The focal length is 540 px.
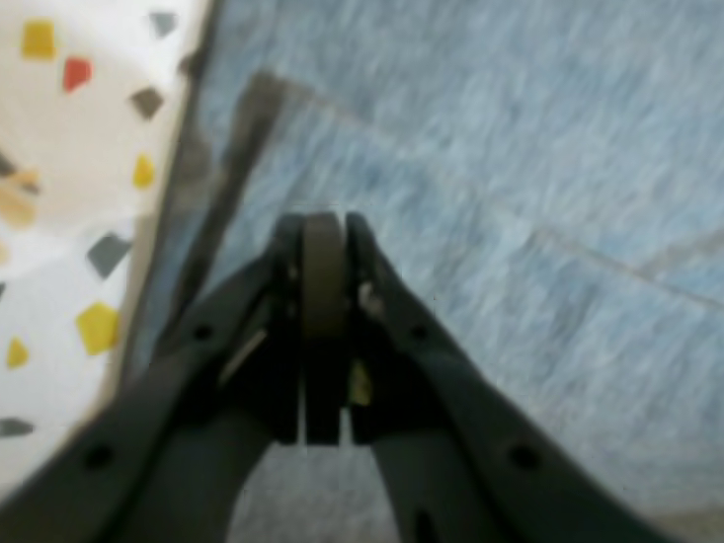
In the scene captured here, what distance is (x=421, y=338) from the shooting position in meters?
0.089

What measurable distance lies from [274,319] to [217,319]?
10 mm

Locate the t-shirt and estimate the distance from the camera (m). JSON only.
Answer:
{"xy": [565, 119], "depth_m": 0.181}

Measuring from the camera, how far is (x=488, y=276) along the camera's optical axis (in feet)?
0.606

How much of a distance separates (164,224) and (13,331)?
0.046m

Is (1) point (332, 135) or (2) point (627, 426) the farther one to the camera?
(2) point (627, 426)

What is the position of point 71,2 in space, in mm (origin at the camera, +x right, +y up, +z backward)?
(-65, 60, -115)

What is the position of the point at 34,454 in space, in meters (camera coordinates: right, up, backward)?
(-0.088, -0.049, -0.136)

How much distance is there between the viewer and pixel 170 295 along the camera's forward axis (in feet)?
0.461

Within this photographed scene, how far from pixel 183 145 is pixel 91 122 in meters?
0.022

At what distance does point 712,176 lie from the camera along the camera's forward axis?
220 mm

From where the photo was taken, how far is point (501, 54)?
163mm

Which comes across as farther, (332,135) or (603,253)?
(603,253)

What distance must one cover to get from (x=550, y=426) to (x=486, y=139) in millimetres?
121

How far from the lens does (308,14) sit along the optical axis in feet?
0.449

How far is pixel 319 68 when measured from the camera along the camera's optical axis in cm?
14.1

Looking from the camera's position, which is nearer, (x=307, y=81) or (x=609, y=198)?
(x=307, y=81)

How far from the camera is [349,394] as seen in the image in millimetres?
100
